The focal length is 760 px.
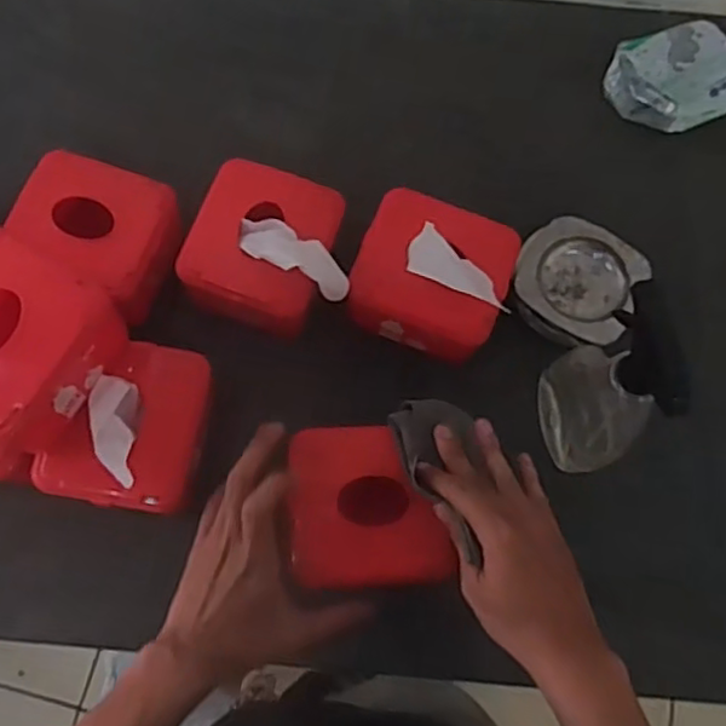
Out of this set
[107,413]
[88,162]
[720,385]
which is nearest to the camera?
[107,413]

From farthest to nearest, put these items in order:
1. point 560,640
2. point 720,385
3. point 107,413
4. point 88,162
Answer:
point 720,385, point 88,162, point 107,413, point 560,640

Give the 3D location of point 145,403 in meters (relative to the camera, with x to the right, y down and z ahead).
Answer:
(-0.169, 0.031, 0.588)

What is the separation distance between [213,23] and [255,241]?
0.302 metres

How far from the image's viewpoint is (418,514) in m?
0.587

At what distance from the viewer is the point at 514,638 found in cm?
51.1

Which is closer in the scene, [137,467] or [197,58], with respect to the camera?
[137,467]

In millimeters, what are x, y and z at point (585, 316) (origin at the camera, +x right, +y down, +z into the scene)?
(205, -44, 705)

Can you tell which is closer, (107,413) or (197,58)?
(107,413)

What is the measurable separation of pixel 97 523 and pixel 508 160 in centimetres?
53.5

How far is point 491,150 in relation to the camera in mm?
774

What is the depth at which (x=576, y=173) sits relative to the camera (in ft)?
2.560

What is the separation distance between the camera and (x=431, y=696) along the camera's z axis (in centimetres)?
73.7

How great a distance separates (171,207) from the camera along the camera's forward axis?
2.127ft

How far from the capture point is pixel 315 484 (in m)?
0.592

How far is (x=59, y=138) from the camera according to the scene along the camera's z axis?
0.732 metres

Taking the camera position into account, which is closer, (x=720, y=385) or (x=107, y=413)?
(x=107, y=413)

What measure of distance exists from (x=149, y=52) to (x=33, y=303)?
0.377 metres

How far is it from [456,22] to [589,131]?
0.179 meters

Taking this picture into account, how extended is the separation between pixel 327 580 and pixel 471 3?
1.871ft

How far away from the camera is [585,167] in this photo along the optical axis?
782 millimetres

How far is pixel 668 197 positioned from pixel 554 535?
41.9cm

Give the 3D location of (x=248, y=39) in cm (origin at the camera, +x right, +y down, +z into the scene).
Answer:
(-12.2, -34.6, 78.4)
